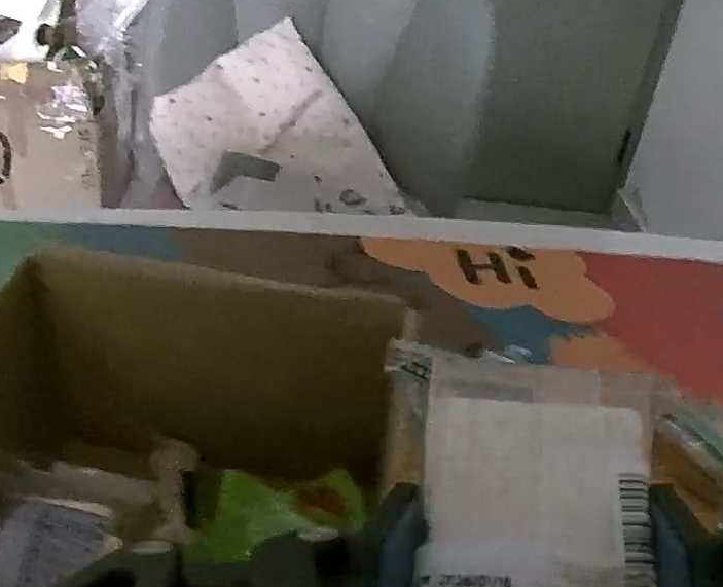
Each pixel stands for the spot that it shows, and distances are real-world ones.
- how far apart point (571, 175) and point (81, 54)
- Approx. 1.369 metres.
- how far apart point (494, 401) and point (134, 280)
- Approx. 0.168 metres.
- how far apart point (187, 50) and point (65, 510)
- Approx. 0.831 metres.
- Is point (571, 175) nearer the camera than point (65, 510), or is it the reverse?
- Point (65, 510).
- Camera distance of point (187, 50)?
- Approx. 0.963 metres.
